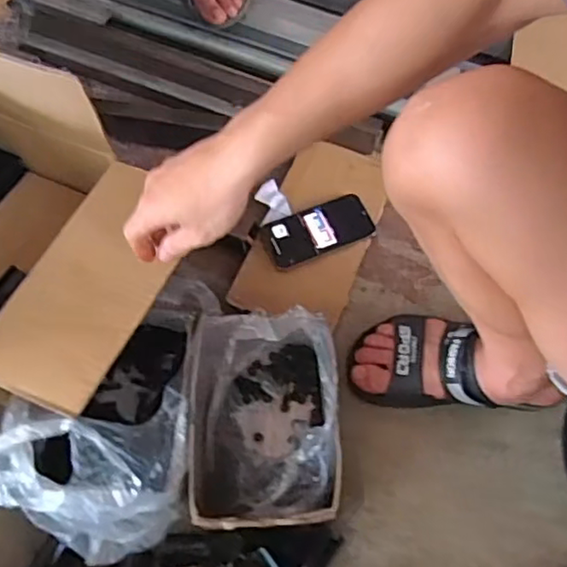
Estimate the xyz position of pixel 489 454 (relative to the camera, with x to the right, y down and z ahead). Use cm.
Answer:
(23.7, 19.3, 71.8)

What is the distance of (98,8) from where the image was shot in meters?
0.93

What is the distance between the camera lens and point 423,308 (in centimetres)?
78.9

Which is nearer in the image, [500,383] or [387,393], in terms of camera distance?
[500,383]

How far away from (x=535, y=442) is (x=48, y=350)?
53.5cm

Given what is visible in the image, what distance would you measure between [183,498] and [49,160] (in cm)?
45.5

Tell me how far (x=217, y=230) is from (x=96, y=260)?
0.21 meters

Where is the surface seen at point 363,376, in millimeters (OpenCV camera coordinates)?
(93, 104, 724)

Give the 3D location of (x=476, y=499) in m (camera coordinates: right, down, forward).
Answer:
(0.215, 0.237, 0.702)

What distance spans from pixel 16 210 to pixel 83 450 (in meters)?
0.39

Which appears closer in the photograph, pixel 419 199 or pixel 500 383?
pixel 419 199

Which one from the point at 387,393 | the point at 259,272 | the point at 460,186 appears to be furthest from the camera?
the point at 259,272

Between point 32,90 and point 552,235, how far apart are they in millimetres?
535

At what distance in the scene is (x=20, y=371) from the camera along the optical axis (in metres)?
0.61

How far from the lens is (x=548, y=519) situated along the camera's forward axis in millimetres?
689

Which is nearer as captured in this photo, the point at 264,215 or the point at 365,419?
the point at 365,419

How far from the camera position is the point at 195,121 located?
0.87m

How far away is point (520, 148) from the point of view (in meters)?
0.37

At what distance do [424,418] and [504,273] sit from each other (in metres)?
0.36

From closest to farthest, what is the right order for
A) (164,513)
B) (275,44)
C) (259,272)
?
(164,513) < (259,272) < (275,44)

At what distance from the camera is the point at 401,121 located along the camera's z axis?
0.40 meters

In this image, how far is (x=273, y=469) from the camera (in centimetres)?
67.3

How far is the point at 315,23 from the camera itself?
906mm
